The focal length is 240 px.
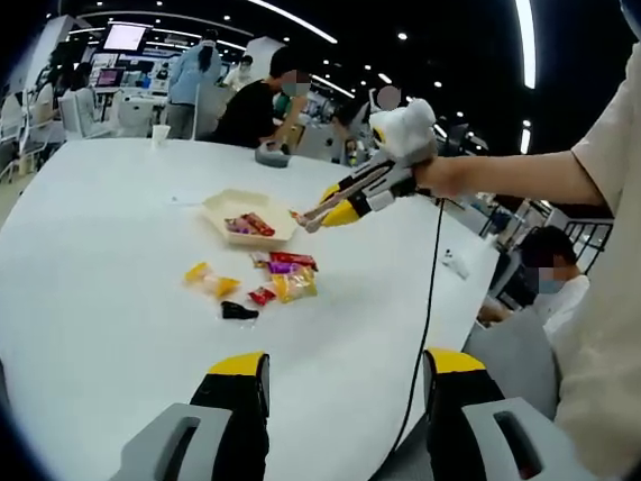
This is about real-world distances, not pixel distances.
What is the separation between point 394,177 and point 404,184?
0.02 meters

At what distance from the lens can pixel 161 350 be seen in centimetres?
20.4

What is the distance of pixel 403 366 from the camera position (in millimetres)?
313

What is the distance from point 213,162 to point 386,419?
2.806 feet

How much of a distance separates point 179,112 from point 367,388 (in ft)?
7.52

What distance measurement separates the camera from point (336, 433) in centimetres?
19.7

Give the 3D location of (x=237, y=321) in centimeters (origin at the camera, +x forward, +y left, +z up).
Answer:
(28.7, 11.1, -10.6)

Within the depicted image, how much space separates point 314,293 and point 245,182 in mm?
463

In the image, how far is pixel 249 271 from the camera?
38.1cm

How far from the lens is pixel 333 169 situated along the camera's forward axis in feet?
4.46

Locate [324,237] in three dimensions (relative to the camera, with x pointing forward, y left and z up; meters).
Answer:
(0.579, -0.011, 0.007)

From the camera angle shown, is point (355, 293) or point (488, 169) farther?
point (355, 293)

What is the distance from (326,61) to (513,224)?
552.9cm

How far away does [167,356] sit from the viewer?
7.94 inches

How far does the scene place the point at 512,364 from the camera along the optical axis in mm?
266

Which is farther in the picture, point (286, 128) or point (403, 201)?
point (403, 201)

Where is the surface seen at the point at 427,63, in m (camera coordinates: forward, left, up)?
(2.986, -1.768, 3.109)

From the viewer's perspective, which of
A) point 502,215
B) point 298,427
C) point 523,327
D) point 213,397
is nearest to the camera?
point 213,397

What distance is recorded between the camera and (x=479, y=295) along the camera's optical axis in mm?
644

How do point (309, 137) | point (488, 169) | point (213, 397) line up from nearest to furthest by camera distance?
point (213, 397) → point (488, 169) → point (309, 137)

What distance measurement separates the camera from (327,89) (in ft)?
15.97

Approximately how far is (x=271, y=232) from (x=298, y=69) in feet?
3.12
